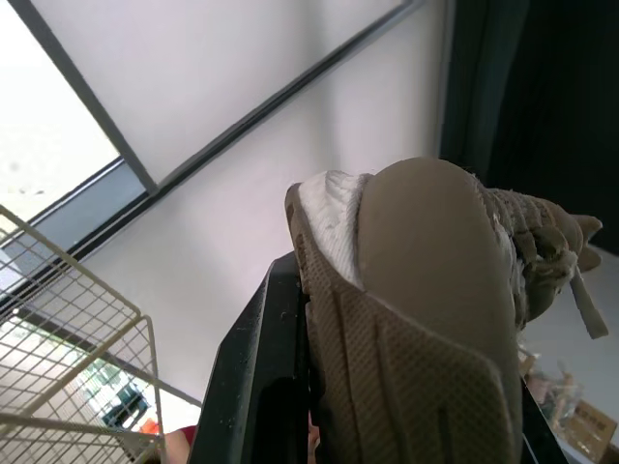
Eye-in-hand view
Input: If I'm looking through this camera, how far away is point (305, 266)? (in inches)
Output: about 2.9 in
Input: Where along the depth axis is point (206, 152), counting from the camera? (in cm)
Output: about 103.8 cm
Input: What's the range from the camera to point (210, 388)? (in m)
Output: about 0.061 m
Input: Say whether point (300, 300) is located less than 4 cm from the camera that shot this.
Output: no
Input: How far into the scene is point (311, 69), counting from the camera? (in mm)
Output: about 1103 mm
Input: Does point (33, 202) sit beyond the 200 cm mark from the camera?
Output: no
